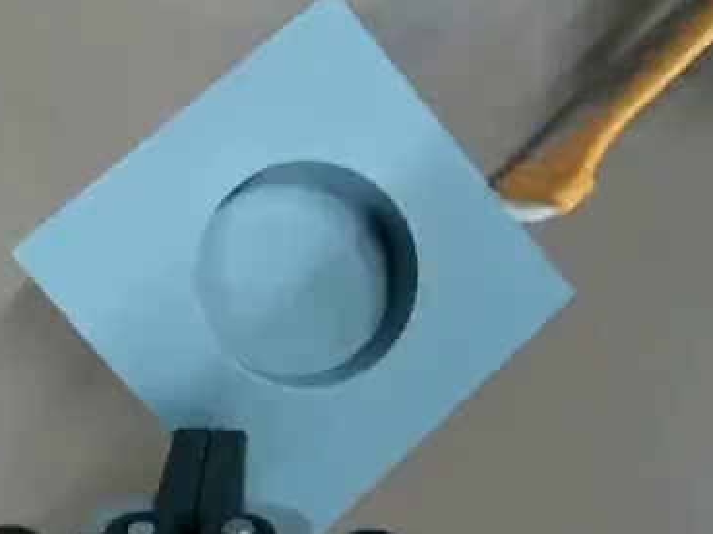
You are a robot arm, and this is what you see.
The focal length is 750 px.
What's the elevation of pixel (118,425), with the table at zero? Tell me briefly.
It's 0.0 cm up.
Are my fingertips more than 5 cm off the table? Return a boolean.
true
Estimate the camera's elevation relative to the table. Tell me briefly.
The camera is at 24.2 cm.
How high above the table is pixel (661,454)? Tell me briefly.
It's 0.0 cm up.
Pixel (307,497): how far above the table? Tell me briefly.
Its height is 8.3 cm.
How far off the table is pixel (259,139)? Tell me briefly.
Its height is 8.2 cm.
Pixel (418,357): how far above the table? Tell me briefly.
Its height is 8.2 cm.
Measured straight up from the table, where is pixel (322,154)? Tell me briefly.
Its height is 8.2 cm.
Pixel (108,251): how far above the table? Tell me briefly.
It's 8.4 cm up.
